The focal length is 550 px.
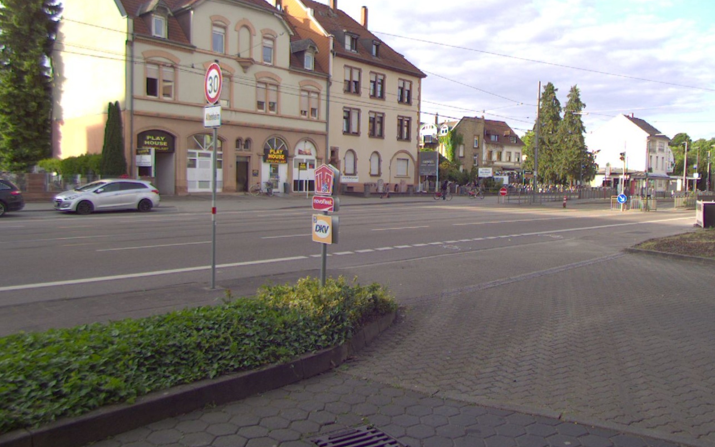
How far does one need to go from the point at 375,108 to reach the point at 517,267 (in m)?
39.5

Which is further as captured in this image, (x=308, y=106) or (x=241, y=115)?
(x=308, y=106)

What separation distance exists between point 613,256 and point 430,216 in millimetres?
11078

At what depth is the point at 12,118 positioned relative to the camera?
40.7 m

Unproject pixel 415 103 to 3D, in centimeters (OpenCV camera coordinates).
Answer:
(576, -1129, 5286)

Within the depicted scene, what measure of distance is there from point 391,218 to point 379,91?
29.8 m

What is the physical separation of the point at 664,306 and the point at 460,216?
16664mm

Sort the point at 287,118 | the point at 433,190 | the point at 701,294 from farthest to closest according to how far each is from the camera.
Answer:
the point at 433,190 → the point at 287,118 → the point at 701,294

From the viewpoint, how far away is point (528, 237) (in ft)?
55.2

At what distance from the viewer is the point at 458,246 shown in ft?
47.3

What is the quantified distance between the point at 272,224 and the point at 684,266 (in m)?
12.4

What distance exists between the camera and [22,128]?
4094 centimetres

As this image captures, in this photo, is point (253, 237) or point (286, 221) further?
point (286, 221)

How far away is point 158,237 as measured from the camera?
1459cm

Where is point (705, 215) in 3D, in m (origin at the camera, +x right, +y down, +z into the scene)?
(14.80, -0.34, 22.30)

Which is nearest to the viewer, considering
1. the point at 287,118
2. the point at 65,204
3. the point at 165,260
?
the point at 165,260

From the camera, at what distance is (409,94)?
5207 centimetres

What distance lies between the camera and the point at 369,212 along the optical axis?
24.5 metres

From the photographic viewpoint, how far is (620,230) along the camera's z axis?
60.9ft

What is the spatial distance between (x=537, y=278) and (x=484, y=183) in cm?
5227

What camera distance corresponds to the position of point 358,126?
47498mm

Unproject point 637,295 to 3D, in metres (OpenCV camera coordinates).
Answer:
(4.12, 1.02, 7.83)

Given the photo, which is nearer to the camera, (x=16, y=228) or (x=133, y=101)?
(x=16, y=228)
